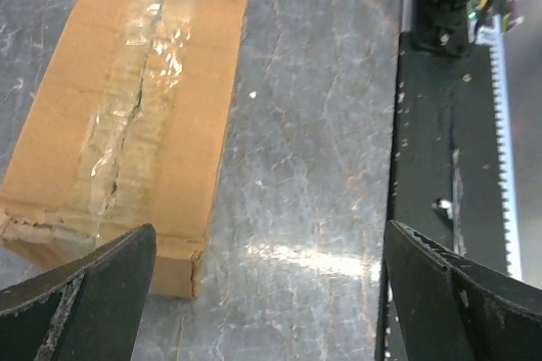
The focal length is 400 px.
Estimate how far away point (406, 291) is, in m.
0.127
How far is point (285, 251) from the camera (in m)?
0.356
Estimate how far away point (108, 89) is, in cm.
23.8
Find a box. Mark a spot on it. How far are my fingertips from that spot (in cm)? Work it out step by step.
Where the fingertips would meet: at (269, 233), depth ≈ 14.9 cm
Box: at (135, 110), depth ≈ 23.5 cm
Ahead = object depth - fingertip depth = 23.5 - 14.9 = 8.6 cm
Right of the fingertips ≈ -8.0 cm
Down from the fingertips ≈ -6.1 cm
Distance = √(ahead² + right² + down²) = √(8.6² + (-8.0)² + (-6.1)²) = 13.2 cm
